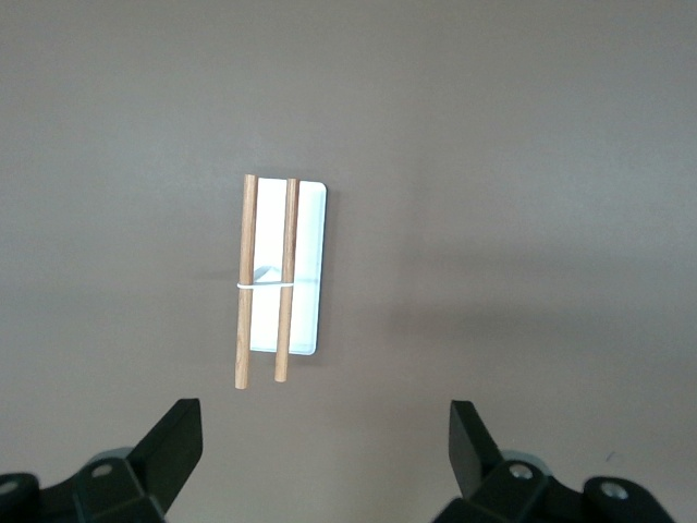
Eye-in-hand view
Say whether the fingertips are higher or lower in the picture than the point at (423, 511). higher
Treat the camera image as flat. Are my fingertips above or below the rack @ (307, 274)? below
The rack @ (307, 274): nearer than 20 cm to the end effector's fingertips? no
